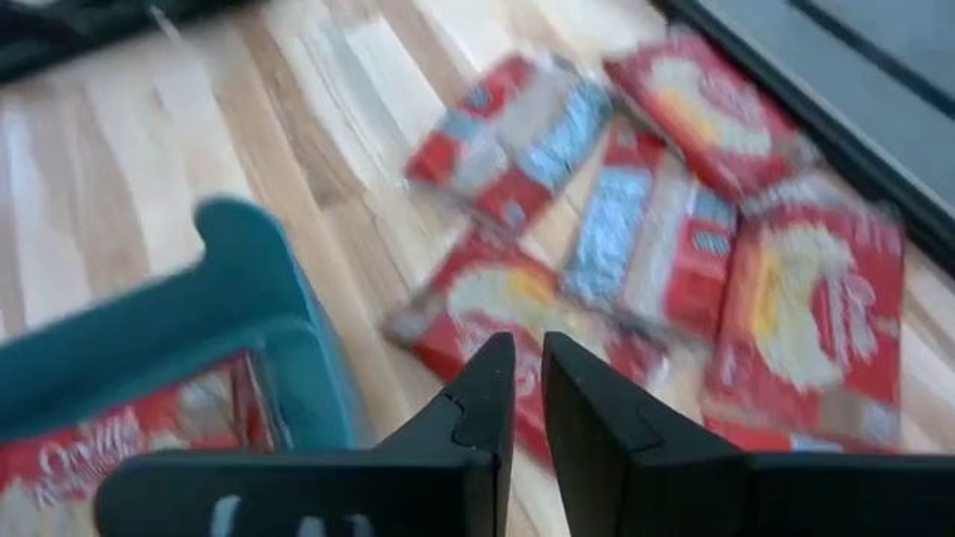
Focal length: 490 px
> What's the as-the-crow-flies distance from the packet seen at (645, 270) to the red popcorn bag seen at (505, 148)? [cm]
15 centimeters.
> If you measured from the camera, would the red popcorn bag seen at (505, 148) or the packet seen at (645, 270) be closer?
The packet.
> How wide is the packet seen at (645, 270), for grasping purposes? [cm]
10 centimeters.
